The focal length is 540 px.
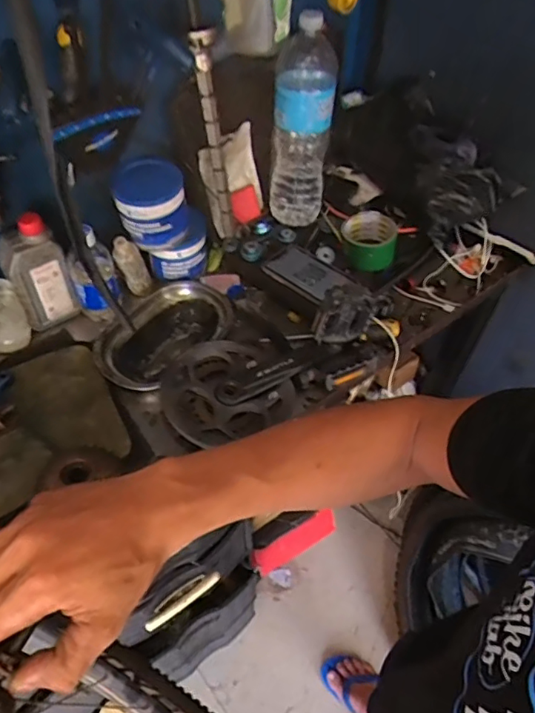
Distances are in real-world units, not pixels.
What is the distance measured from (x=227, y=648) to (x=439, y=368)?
865 mm

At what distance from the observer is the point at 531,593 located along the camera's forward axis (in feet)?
0.893

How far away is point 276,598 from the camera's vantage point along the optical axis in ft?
4.627

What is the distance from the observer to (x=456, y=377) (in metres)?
1.322

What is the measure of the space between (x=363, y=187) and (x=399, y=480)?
670 mm

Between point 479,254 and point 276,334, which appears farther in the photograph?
point 479,254

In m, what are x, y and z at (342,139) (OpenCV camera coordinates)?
(0.132, -0.380, 0.949)

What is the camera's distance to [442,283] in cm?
93.5

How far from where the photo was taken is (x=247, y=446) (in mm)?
394

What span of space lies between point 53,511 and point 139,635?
2.365 feet

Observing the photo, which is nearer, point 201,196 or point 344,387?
point 344,387

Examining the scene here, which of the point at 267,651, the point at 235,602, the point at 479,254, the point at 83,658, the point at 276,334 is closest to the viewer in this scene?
the point at 83,658

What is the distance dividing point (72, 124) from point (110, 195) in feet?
0.394

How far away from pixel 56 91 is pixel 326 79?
37.4 cm

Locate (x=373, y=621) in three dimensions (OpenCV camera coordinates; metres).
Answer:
(0.278, 0.693, 1.397)

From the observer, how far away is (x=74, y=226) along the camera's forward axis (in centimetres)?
55.9

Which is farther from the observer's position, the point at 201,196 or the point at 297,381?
the point at 201,196

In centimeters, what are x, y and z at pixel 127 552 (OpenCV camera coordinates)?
(-8.4, 11.8, 32.2)

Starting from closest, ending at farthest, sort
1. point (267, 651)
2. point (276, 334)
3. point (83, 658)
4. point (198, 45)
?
point (83, 658) < point (198, 45) < point (276, 334) < point (267, 651)

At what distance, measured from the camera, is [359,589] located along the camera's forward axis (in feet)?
4.758

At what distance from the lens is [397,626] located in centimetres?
136.7

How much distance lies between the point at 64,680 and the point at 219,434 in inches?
15.84

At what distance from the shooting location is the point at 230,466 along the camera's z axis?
378mm
